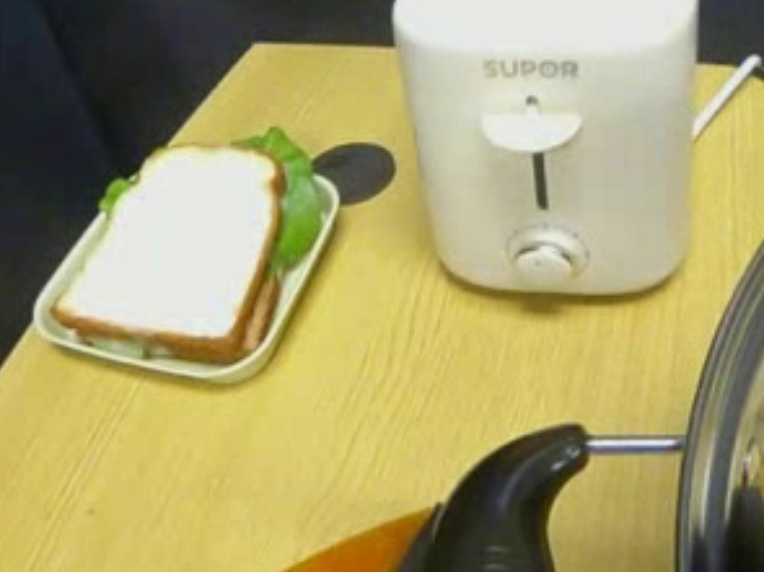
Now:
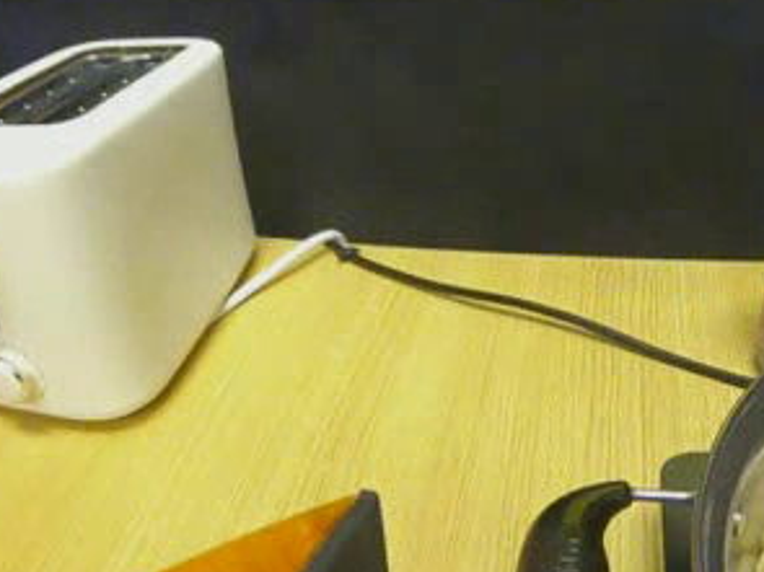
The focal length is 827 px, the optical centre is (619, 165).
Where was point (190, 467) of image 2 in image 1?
hidden
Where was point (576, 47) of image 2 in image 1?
out of view
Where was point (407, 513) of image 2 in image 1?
out of view
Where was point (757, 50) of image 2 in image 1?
out of view
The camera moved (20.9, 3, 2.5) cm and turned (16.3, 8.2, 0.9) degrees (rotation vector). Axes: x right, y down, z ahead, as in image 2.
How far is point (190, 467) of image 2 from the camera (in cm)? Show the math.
Same point in image 1: hidden, so can't triangulate
Depth by eye ~ 32.1 cm
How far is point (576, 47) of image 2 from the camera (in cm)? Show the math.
Same point in image 1: out of view, so can't triangulate
Depth by eye ~ 61.2 cm
